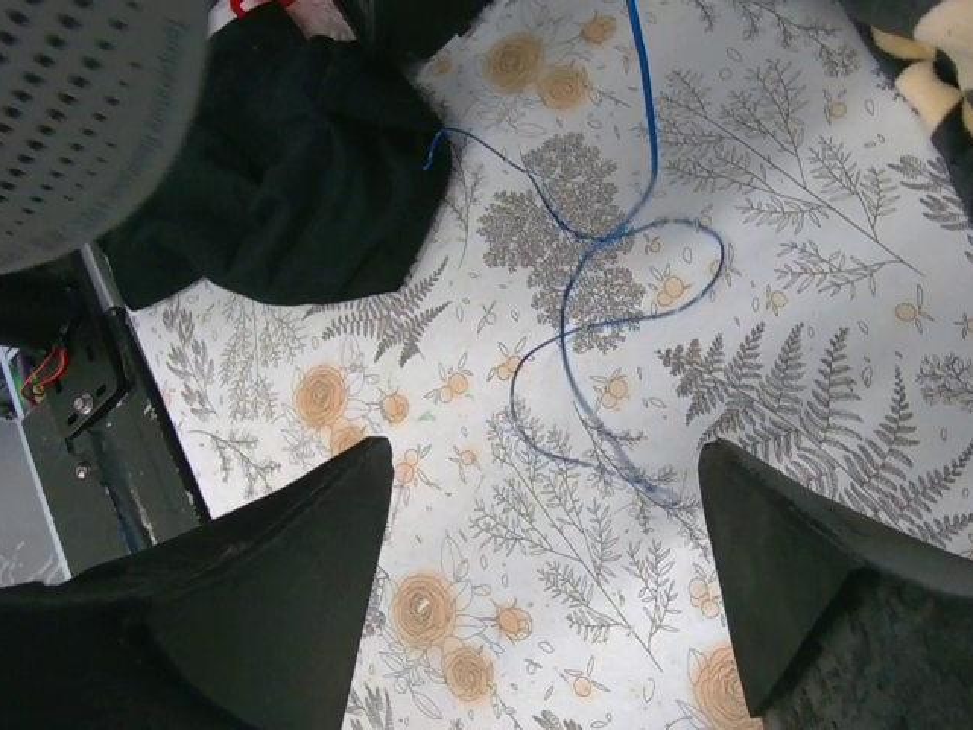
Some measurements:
Q: Please report the distance between the fingertips and the perforated flange at (47, 84). [metres]
A: 0.110
